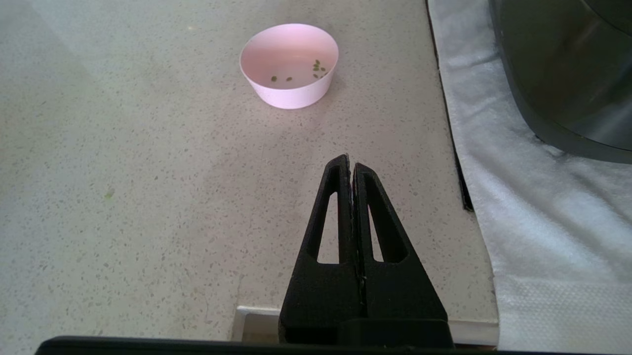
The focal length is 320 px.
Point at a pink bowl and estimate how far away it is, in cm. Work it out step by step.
Pixel: (289, 64)
Edge pixels: (242, 50), (331, 78)
Apparent size = √((331 − 242)² + (78 − 50)²) = 93 px
Physical size ≈ 12.2 cm
Depth = focal length × physical size ÷ apparent size = 320 × 12.2 ÷ 93 = 42.0 cm
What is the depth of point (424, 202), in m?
0.34
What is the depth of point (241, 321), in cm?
28.9
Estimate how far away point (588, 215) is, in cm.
31.6
